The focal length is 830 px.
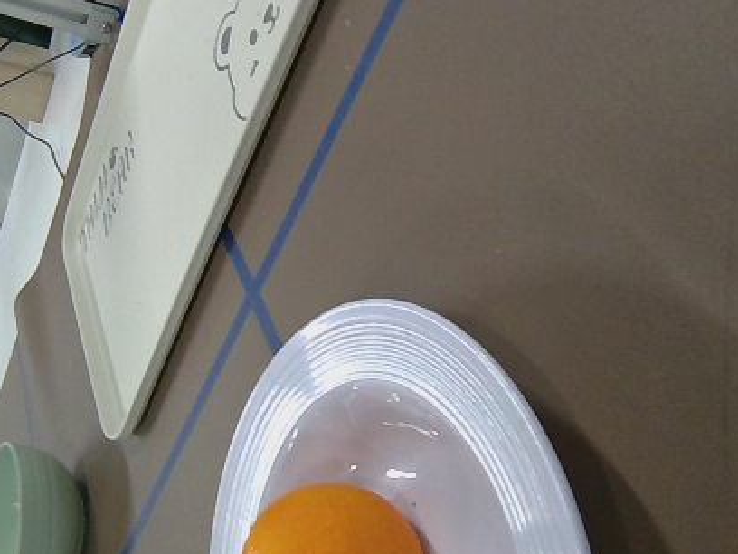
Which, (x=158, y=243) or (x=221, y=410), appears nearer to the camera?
(x=221, y=410)

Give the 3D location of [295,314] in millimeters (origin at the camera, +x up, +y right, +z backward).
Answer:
(-18, -36, -407)

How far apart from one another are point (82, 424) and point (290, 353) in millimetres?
398

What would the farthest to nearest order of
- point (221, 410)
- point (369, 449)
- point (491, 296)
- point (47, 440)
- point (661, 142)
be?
point (47, 440) → point (221, 410) → point (369, 449) → point (491, 296) → point (661, 142)

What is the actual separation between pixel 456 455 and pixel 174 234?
12.53 inches

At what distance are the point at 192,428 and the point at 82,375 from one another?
0.23 meters

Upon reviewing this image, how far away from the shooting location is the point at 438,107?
33.4 centimetres

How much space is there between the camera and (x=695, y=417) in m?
0.23

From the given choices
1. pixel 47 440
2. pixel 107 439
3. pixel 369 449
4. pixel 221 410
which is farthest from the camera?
pixel 47 440

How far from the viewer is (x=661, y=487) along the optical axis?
230mm

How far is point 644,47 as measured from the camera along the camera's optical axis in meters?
0.26

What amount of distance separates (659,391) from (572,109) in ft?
0.32

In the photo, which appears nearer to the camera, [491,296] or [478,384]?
[478,384]

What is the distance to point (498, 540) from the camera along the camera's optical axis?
10.35 inches

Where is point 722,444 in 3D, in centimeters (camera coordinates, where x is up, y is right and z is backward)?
(-4.4, 9.2, -21.8)

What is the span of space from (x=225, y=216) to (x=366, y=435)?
0.20 m

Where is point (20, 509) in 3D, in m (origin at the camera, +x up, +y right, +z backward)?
(-0.169, -0.253, -0.592)

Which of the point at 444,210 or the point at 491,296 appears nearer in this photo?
the point at 491,296

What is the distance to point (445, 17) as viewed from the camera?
337mm

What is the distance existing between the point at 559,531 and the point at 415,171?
0.544 feet

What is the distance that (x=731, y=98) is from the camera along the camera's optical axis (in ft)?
0.75

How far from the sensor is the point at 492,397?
247 millimetres

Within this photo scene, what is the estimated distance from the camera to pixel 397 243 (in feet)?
1.13
